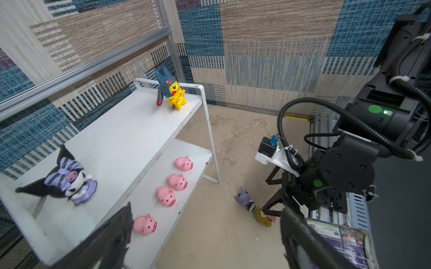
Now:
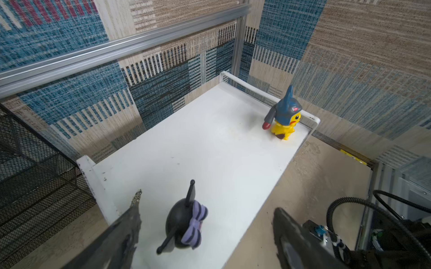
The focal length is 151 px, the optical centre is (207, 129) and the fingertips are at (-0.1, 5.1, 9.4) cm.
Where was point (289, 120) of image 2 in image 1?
[169, 91]
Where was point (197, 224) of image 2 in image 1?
[61, 172]
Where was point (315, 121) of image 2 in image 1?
[198, 88]
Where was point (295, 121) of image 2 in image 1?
[175, 91]
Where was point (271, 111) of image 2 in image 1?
[159, 91]
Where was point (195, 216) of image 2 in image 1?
[61, 166]
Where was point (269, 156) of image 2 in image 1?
[163, 124]
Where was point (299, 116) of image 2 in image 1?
[176, 86]
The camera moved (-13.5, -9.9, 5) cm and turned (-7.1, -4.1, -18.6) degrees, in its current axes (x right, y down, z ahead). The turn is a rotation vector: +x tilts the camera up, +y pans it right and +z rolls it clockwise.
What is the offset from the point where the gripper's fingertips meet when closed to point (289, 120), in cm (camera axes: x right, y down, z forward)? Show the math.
In image 1: (169, 91)
Lens distortion: small
Without the rotation = (169, 91) rotated by (7.1, 4.1, 18.6) degrees = (196, 62)
Disparity in x = 196 - 289 = -93 px
Pixels from centre = 196 - 207 = -11 px
Depth = (focal length * move right - pixels from centre * move ahead) / disparity = (151 * (-13.5) - (-11) * 5) / (-93) = (-2038.5 - (-55)) / (-93) = -1983.5 / (-93) = 21.3 cm
Right of the camera = (x - centre x) * depth / focal length = (289 - 207) * 21.3 / 151 = 11.6 cm
Down from the camera = (y - centre y) * depth / focal length = (120 - 129) * 21.3 / 151 = -1.3 cm
From the fingertips = (right, down, depth) - fingertips = (11.6, -1.3, 21.3) - (-0.1, 5.1, 9.4) = (11.7, -6.4, 11.9) cm
Between the fingers? no
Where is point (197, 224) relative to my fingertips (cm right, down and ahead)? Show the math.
In image 1: (61, 172)
Lens distortion: small
Without the rotation = (61, 172) rotated by (7.1, 4.1, 18.6) degrees = (79, 107)
Disparity in x = 79 - 197 = -118 px
Pixels from centre = 79 - 207 = -128 px
Depth = (focal length * move right - pixels from centre * move ahead) / disparity = (151 * (-13.5) - (-128) * 5) / (-118) = (-2038.5 - (-640)) / (-118) = -1398.5 / (-118) = 11.9 cm
Right of the camera: about -0.8 cm
Down from the camera: about 7.0 cm
From the fingertips = (right, down, depth) - fingertips = (-0.8, 7.0, 11.9) - (-0.1, 5.1, 9.4) = (-0.7, 1.9, 2.5) cm
Between the fingers? no
